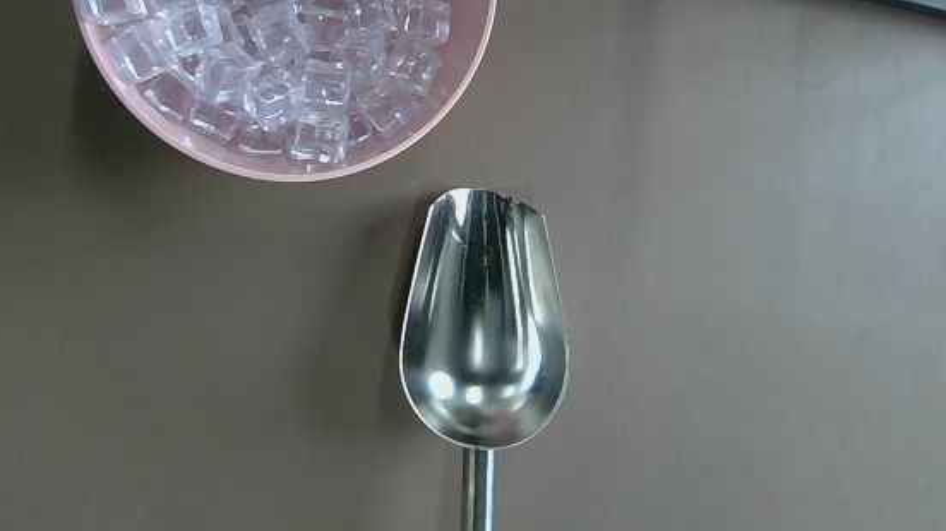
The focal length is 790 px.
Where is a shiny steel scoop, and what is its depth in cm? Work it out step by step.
Position in the image: (484, 331)
Edge pixels: (407, 394), (562, 394)
Apparent size = 562 − 407 = 155 px
Real size ≈ 9.0 cm
Distance from the camera = focal length × real size / apparent size = 790 × 9.0 / 155 = 45.9 cm
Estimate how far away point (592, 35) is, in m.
0.496
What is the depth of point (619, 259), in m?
0.500
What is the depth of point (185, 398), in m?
0.461
